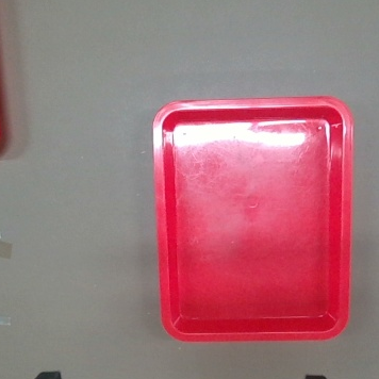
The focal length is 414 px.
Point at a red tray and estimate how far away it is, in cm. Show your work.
Position in the image: (254, 219)
Opposite edges: (252, 99), (255, 339)
Span in pixels = √((255 - 252)² + (339 - 99)²) = 240 px
Physical span ≈ 32.8 cm
Distance = focal length × physical span / span in pixels = 414 × 32.8 / 240 = 56.6 cm
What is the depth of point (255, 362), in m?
0.619
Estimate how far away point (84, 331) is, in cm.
62.4
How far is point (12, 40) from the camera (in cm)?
56.5
